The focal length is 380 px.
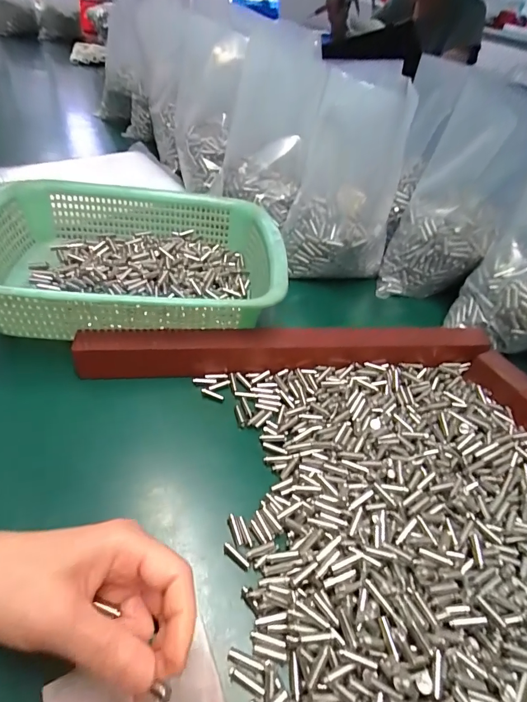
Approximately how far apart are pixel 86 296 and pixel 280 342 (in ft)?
0.544

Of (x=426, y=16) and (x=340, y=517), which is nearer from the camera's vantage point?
(x=340, y=517)

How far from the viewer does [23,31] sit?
1183 millimetres

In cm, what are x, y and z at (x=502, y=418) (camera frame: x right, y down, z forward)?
(21.4, 6.1, 34.4)

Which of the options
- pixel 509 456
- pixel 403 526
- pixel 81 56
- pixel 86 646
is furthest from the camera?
pixel 81 56

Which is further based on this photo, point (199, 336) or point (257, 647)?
point (199, 336)

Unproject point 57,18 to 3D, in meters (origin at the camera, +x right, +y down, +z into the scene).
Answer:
(-0.627, -1.013, 1.165)

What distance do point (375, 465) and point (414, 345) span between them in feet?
0.471

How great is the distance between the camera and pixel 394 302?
0.505 meters

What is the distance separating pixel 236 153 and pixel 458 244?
1.153 feet

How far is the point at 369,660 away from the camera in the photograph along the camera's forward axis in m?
0.208

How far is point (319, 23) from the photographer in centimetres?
118.0

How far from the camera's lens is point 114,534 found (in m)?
0.197

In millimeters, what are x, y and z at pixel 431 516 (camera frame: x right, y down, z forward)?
(120, 119, 275)

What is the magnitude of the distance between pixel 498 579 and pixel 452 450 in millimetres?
97

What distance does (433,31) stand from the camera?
1176 mm

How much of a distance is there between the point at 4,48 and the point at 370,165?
152.0cm

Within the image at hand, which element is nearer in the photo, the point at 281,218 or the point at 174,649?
the point at 174,649

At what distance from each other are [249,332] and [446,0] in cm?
131.2

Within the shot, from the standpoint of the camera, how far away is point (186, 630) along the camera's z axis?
0.179 metres

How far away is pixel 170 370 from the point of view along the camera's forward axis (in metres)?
0.354

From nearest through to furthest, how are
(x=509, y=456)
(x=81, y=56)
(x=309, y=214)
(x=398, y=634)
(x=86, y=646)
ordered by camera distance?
(x=86, y=646), (x=398, y=634), (x=509, y=456), (x=309, y=214), (x=81, y=56)

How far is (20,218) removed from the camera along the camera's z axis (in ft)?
1.388
